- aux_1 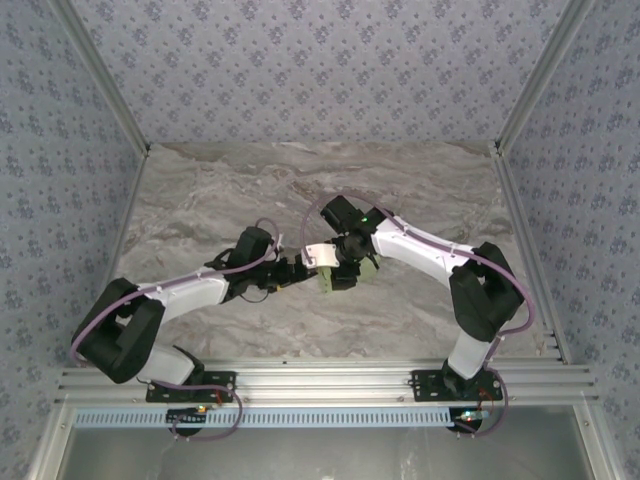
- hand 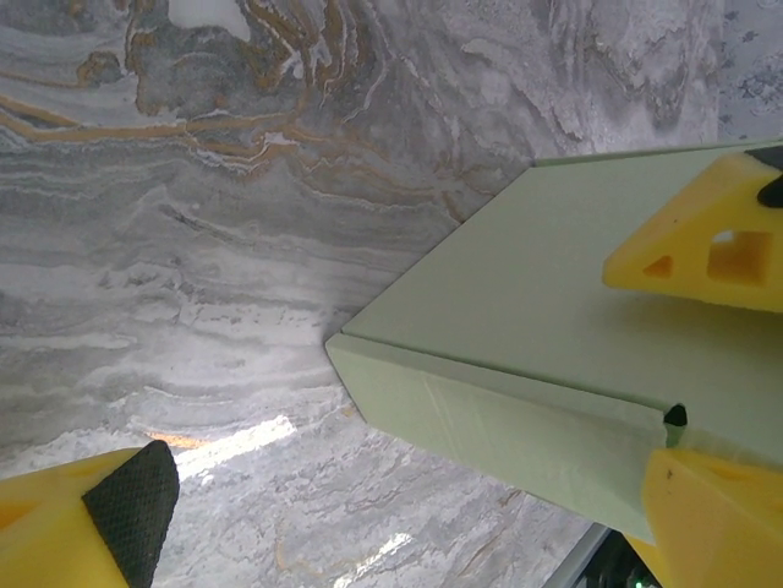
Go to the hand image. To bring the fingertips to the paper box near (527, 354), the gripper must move 3cm to the right, 1cm up and 3cm forward.
